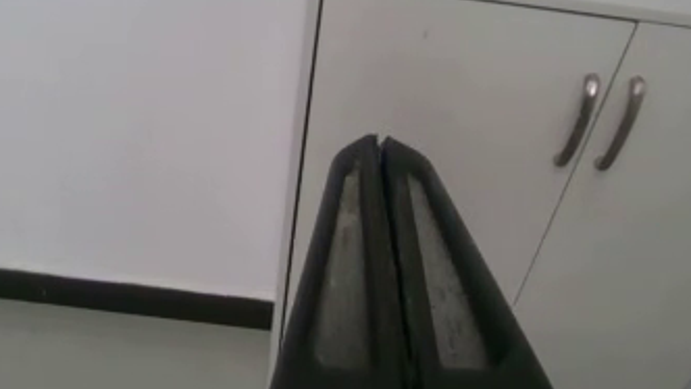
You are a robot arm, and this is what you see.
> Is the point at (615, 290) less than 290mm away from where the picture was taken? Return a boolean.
False
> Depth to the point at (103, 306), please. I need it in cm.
111.8cm.
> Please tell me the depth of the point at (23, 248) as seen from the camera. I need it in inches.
41.3in.
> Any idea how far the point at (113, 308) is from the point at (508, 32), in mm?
853mm.
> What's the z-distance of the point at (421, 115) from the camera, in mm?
551mm.
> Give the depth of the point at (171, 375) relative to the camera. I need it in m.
1.060m.
